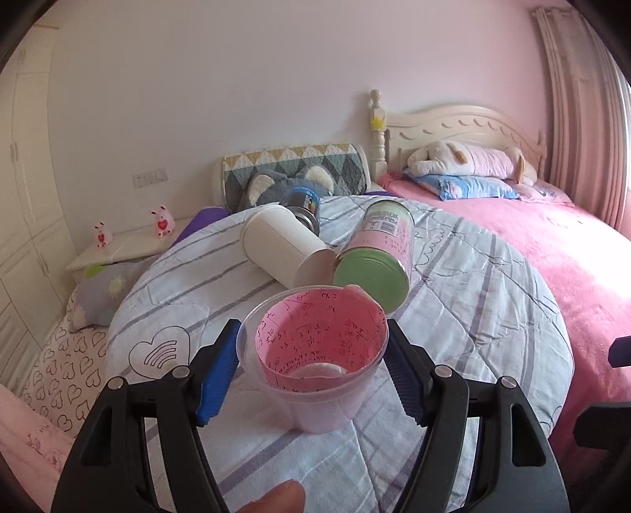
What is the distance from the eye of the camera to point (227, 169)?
1.054m

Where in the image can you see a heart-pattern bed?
[67,367]

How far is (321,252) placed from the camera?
0.692 feet

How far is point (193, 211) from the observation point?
4.252ft

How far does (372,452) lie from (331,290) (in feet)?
0.317

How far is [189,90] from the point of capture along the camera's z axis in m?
0.962

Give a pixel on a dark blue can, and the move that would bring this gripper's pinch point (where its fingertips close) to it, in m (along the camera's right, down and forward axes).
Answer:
(304,203), offset (-0.007, -0.106, 0.175)

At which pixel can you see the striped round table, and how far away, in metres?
(493, 300), 0.187 metres

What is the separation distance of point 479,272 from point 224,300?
0.927 ft

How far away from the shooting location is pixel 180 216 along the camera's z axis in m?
1.300

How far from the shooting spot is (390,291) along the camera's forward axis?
7.19 inches

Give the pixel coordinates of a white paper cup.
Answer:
[282, 251]

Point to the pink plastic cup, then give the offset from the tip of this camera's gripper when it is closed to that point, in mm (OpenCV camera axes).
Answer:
[316, 367], offset (4, 30, 6)

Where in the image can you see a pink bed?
[552,245]

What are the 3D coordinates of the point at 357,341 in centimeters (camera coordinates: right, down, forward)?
(2.5, 4.3, 12.2)

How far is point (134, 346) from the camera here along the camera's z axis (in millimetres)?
170

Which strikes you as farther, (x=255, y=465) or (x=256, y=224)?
(x=256, y=224)

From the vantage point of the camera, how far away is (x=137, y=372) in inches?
5.78

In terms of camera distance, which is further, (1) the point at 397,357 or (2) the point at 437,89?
(2) the point at 437,89

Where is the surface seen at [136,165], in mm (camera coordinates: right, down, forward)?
(-1041, -564, 1109)

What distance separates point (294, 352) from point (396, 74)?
150.3 centimetres

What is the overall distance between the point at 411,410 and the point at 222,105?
1394 millimetres

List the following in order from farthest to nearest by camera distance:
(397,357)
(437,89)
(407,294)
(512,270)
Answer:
1. (437,89)
2. (512,270)
3. (407,294)
4. (397,357)
